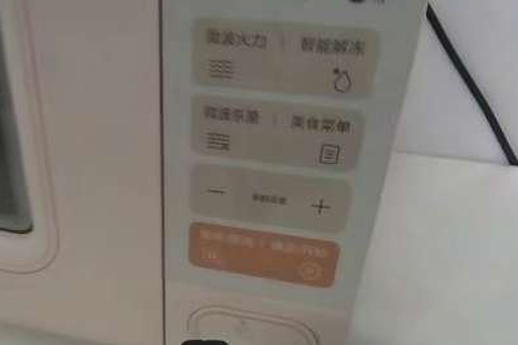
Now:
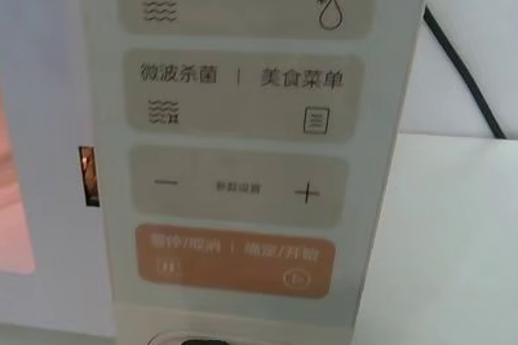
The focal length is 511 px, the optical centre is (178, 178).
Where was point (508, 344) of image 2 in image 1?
[491, 344]
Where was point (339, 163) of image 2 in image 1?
[345, 186]
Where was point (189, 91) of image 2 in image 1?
[238, 127]
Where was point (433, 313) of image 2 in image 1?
[429, 314]
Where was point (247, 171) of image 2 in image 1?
[276, 187]
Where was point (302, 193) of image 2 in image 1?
[317, 206]
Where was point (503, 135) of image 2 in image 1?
[517, 161]
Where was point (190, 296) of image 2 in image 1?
[226, 279]
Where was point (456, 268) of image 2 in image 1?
[455, 278]
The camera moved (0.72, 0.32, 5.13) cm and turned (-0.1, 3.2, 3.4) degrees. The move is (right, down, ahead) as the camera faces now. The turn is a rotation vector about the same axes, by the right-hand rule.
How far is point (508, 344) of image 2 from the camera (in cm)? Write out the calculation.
Same point in image 1: (491, 344)
Lens distortion: small
With the camera's turn undone = (491, 344) rotated by (0.1, -3.2, -3.4) degrees = (462, 320)
Parallax in x = 462 − 508 = -46 px
Pixels from centre = 462 − 178 = 284 px
Depth = (focal length × move right − pixels from centre × move ahead) ÷ parallax = (511 × 0.72 − 284 × 5.13) ÷ (-46) = (367.92 − 1456.92) ÷ (-46) = -1089 ÷ (-46) = 23.7 cm
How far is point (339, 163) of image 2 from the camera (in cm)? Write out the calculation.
Same point in image 1: (345, 186)
Lens distortion: small
With the camera's turn undone = (345, 186) rotated by (0.1, -3.2, -3.4) degrees = (314, 176)
Parallax in x = 314 − 339 = -25 px
Pixels from centre = 314 − 178 = 136 px
Depth = (focal length × move right − pixels from centre × move ahead) ÷ parallax = (511 × 0.72 − 136 × 5.13) ÷ (-25) = (367.92 − 697.68) ÷ (-25) = -329.76 ÷ (-25) = 13.2 cm
